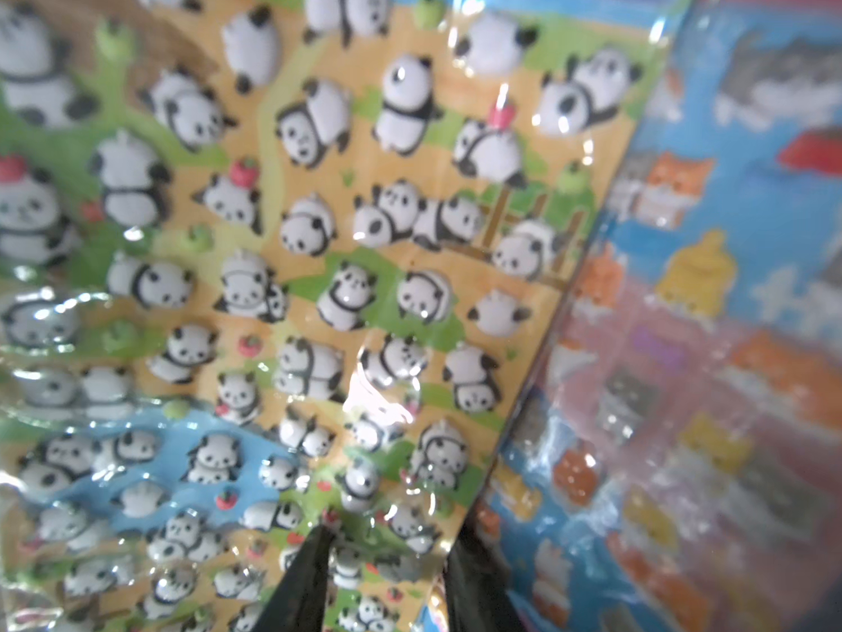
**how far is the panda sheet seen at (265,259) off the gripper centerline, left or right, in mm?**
23 millimeters to the left

